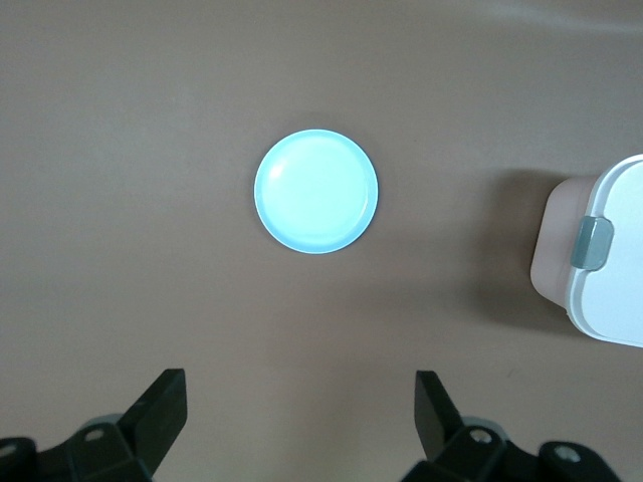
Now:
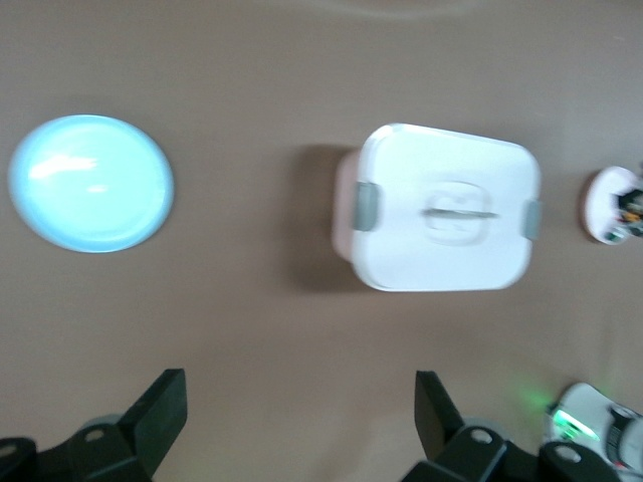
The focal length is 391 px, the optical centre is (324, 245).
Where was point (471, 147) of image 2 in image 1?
out of view
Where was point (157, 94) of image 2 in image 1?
[378, 113]
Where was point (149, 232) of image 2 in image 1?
[352, 240]
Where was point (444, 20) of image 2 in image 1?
out of view
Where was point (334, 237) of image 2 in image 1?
[534, 270]
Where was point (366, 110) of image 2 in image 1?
[588, 136]
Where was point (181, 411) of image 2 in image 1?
on the gripper
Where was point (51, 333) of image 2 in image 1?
[258, 317]
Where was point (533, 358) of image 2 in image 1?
out of view
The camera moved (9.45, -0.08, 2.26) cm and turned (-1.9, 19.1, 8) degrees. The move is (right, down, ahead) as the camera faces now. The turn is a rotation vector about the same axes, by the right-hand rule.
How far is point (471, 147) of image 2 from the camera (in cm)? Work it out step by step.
Match in image 1: out of view, so can't triangulate
Estimated depth: about 58.0 cm
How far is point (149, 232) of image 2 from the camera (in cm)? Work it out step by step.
Match in image 1: (352, 240)
Lens distortion: small
Without the rotation = (352, 240) rotated by (1.9, -19.1, -8) degrees = (218, 232)
Parallax in x = 218 - 149 = 69 px
Pixels from centre = 218 - 324 = -106 px
Depth = (focal length * move right - pixels from centre * move ahead) / parallax = (391 * 9.45 - (-106) * 2.26) / 69 = (3694.95 - (-239.56)) / 69 = 3934.51 / 69 = 57.0 cm
